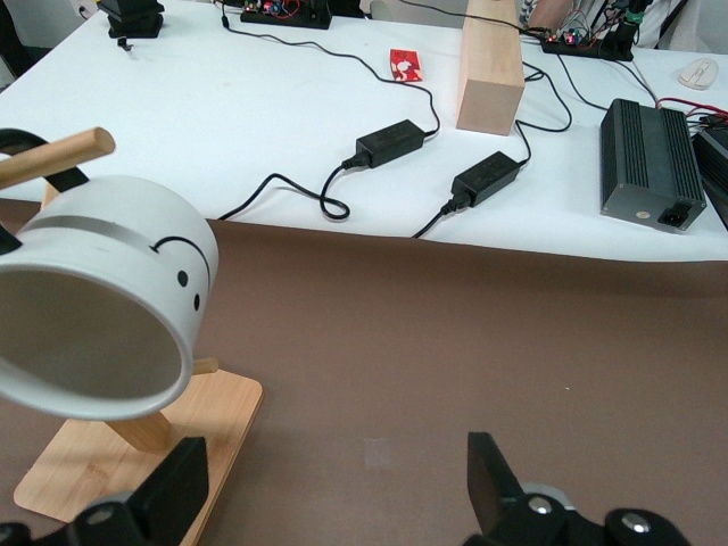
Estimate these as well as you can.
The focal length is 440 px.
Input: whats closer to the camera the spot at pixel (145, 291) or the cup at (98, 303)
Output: The spot at pixel (145, 291)
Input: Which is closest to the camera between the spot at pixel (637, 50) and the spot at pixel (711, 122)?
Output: The spot at pixel (711, 122)
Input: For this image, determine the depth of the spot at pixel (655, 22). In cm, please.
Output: About 130.1 centimeters
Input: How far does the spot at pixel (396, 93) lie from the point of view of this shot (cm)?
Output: About 83.1 centimeters
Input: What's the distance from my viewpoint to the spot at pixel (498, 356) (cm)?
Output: About 48.9 centimeters
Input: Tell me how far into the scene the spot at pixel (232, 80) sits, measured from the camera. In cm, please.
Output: About 82.3 centimeters
